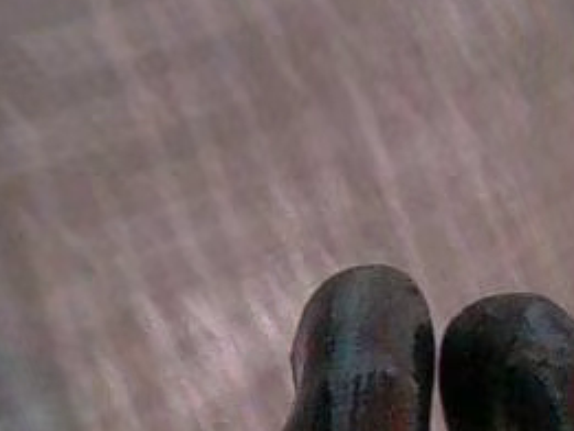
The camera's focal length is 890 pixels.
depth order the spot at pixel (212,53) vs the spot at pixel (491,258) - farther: The spot at pixel (491,258).
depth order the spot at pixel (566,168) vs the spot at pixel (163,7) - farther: The spot at pixel (566,168).
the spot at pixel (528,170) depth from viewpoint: 31 centimeters.
